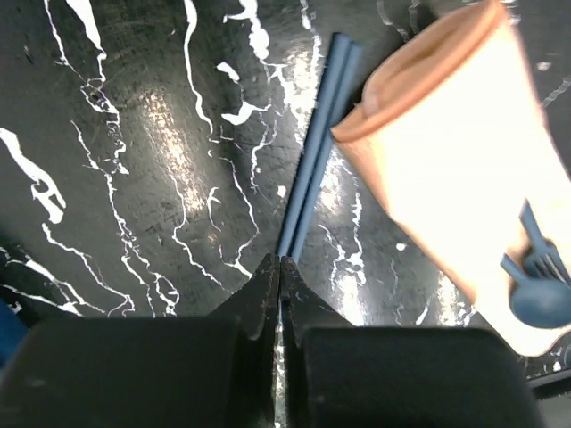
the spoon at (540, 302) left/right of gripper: Right
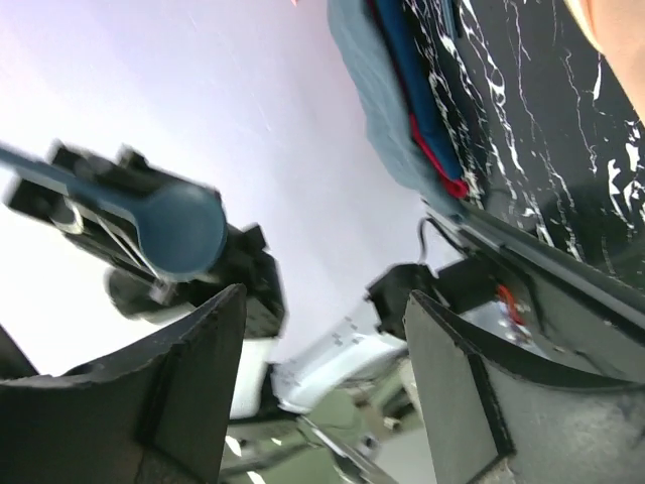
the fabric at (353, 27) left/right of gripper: Right
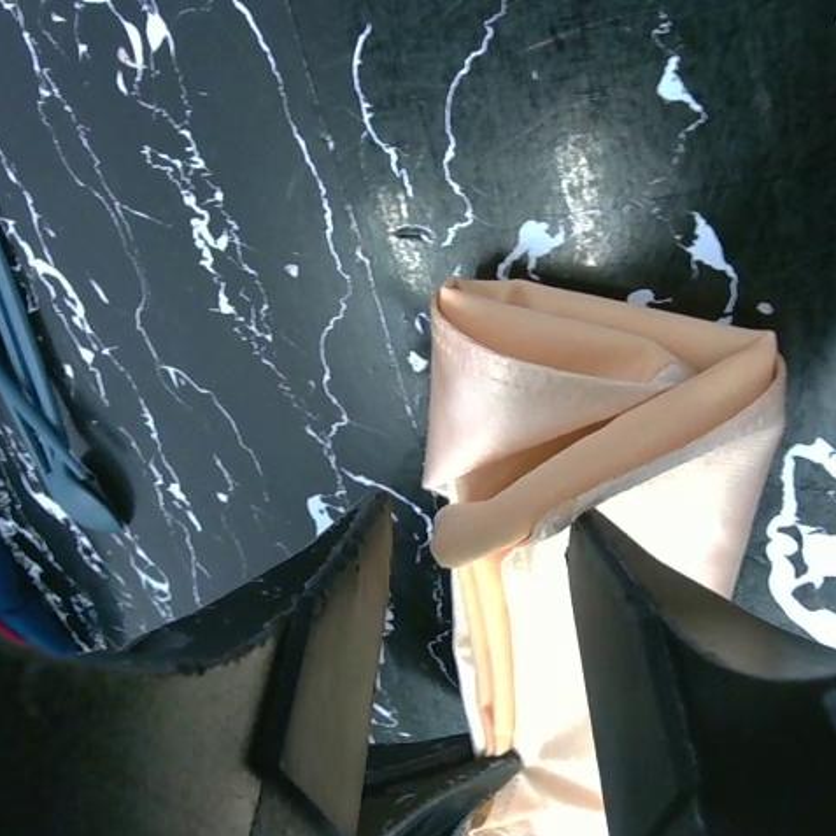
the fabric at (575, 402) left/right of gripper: Right
